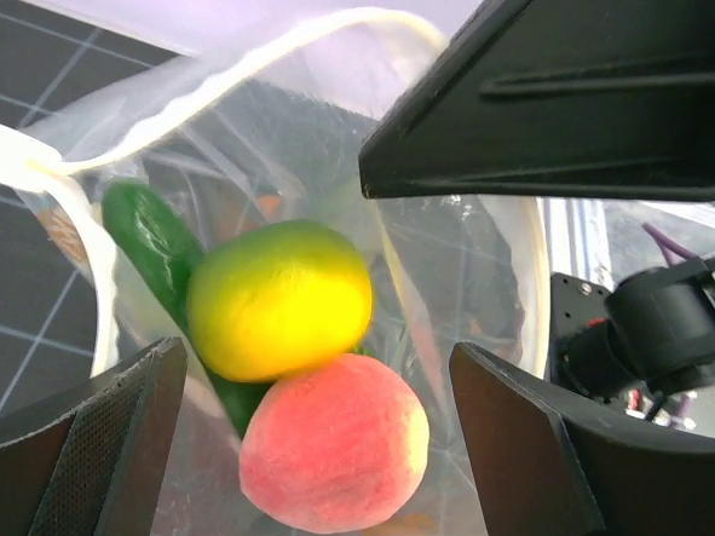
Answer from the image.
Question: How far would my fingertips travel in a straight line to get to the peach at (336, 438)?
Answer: 0.041 m

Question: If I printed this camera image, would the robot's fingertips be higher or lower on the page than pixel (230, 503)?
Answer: higher

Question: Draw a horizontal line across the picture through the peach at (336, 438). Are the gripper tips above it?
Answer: yes

